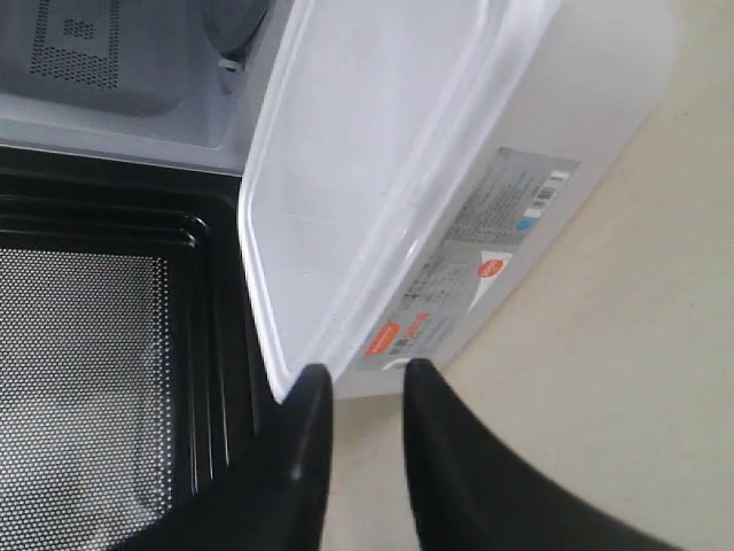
Q1. Tell me how much farther the gripper must advance to line up with the container seen at [389, 149].
A1. 0.072 m.

Q2. Quick one: lateral offset from the jaws to the container seen at [389, 149]?
A2. 0.009 m to the right, approximately.

Q3. How big a vertical shift, in the tool frame, aims the gripper at the container seen at [389, 149]?
A3. Move 0.041 m up.

